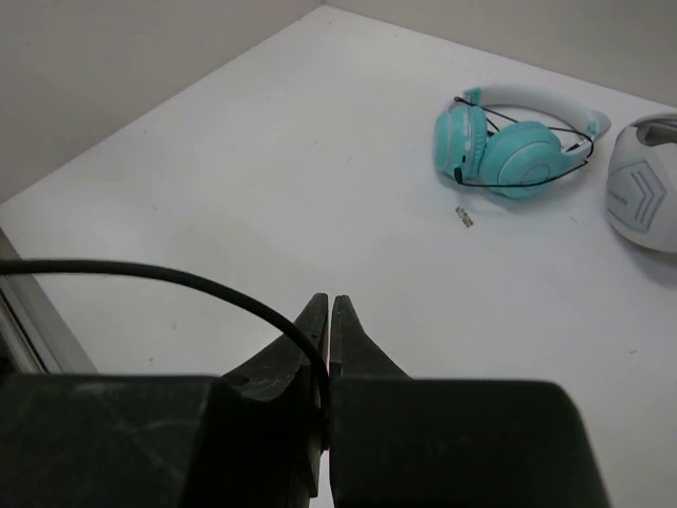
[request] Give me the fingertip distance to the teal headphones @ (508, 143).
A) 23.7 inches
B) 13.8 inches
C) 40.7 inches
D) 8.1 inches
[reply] B) 13.8 inches
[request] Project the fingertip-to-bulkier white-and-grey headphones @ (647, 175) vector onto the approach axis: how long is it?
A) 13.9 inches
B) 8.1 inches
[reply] B) 8.1 inches
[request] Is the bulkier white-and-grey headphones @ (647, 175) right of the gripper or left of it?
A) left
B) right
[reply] B) right
